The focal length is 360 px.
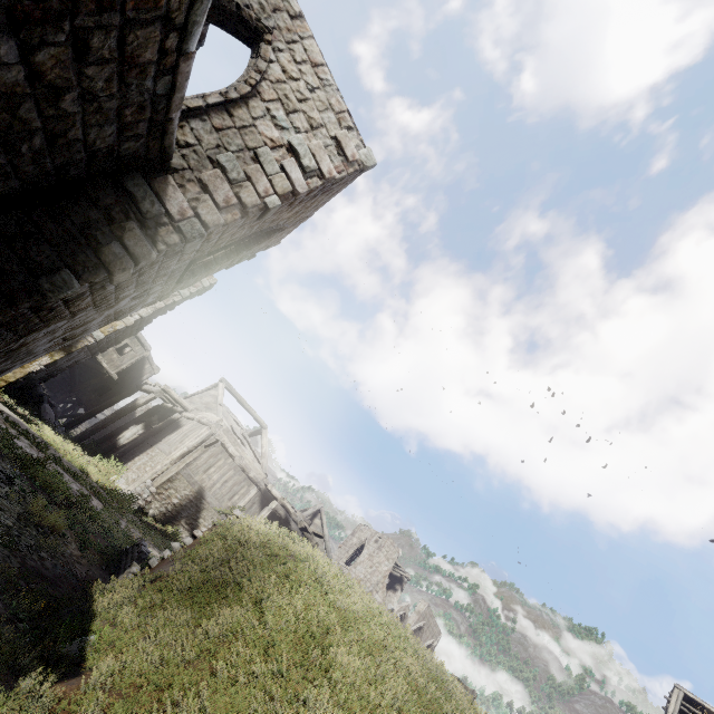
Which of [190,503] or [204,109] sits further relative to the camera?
[190,503]

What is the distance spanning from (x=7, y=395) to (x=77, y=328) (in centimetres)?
967

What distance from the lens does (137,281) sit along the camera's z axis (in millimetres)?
7137

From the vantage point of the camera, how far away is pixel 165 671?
13.3ft

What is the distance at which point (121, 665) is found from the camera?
4.24m

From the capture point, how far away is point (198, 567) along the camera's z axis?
6.43 m

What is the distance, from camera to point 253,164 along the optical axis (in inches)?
274

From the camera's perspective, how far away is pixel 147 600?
5.51 m

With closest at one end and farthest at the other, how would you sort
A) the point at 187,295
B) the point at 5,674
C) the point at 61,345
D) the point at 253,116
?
the point at 5,674 < the point at 253,116 < the point at 61,345 < the point at 187,295

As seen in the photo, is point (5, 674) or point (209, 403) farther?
point (209, 403)

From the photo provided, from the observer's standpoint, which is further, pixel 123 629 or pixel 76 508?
pixel 76 508

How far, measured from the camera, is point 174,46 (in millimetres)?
3838

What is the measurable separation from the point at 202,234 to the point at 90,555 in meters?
8.20

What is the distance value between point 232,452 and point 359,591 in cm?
1538

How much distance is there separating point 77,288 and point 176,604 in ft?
16.4

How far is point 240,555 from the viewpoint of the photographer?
21.5 ft

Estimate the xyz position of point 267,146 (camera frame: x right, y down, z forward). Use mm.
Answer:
(-1779, -4165, 7070)

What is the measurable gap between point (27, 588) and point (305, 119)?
33.0ft

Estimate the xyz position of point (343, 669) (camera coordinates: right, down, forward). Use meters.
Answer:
(-0.16, 3.64, 4.16)

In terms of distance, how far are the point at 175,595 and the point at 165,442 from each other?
1675 cm

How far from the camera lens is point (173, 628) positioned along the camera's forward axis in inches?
191

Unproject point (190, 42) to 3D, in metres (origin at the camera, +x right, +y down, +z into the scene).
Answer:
(-1.81, -3.41, 3.88)

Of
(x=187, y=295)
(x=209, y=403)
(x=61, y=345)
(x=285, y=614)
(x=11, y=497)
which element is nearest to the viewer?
(x=285, y=614)
